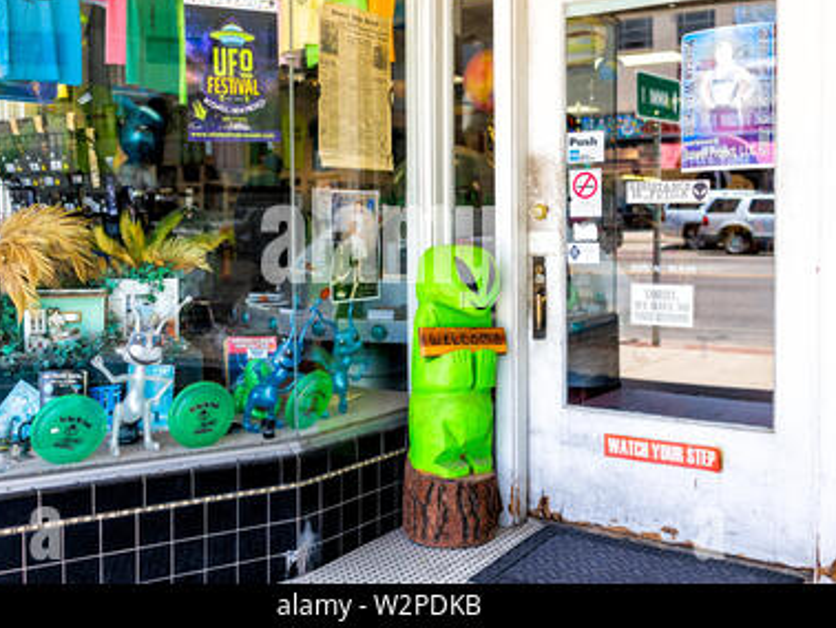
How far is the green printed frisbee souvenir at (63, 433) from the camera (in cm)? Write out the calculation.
Opposite edges: (29, 430), (107, 430)
Physical size ≈ 25.4 cm
Apparent size = 107 - 29 = 78 px
Focal length ≈ 880 px
Depth = focal length · physical size / apparent size = 880 · 25.4 / 78 = 286.6 cm
